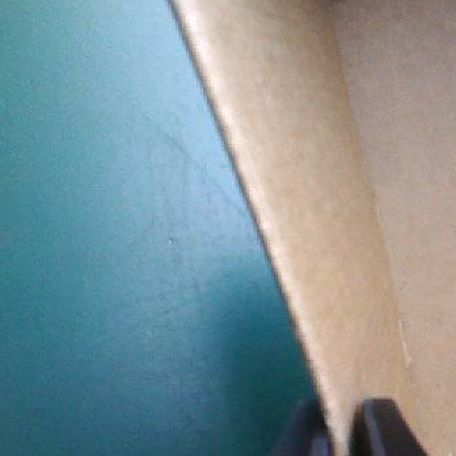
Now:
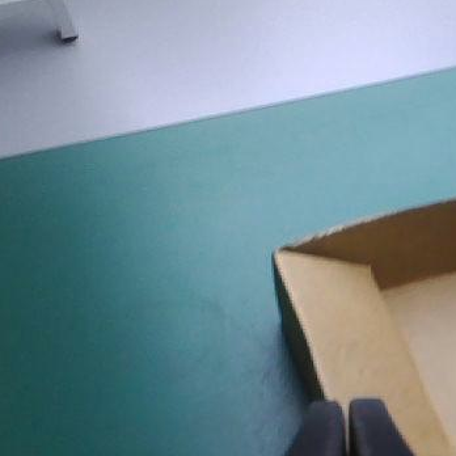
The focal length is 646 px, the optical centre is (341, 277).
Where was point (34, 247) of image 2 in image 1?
out of view
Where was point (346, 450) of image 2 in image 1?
on the gripper
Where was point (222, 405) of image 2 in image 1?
[157, 347]
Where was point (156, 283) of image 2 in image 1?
[43, 91]
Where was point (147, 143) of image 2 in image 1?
out of view
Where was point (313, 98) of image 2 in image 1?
out of view
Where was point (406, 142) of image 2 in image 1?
out of view
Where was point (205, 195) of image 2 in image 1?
out of view
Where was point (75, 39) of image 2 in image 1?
out of view
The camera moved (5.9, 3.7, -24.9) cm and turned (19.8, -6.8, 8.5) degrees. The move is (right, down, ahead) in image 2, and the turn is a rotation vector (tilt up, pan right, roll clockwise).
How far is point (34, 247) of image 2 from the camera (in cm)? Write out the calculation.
Same point in image 1: out of view, so can't triangulate
Estimated depth: about 59.8 cm
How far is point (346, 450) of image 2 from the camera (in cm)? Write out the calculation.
Same point in image 1: it moves with the camera, so can't triangulate
Estimated depth: about 10.0 cm
